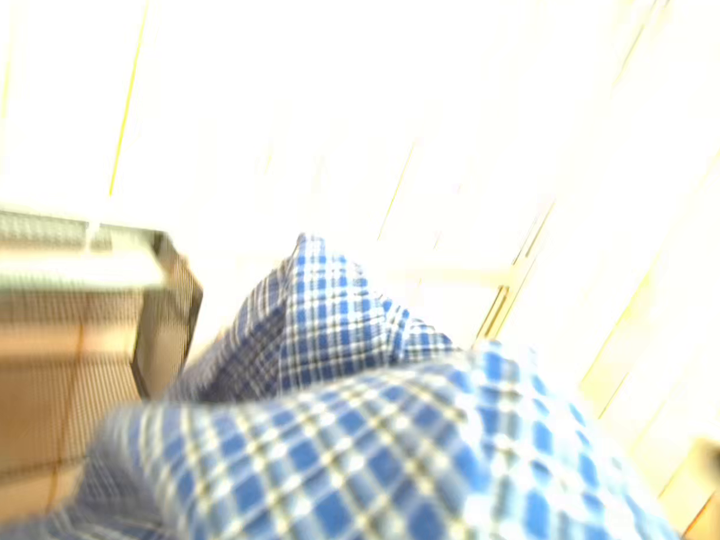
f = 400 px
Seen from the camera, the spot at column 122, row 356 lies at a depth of 440 mm.
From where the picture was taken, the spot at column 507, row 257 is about 838 mm away.
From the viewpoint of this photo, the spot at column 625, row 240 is 740 mm away.
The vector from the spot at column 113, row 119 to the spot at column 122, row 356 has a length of 233 mm.
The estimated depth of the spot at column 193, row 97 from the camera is 369 mm.
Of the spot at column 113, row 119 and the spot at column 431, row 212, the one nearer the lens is the spot at column 113, row 119.
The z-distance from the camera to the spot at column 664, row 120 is 700 mm.
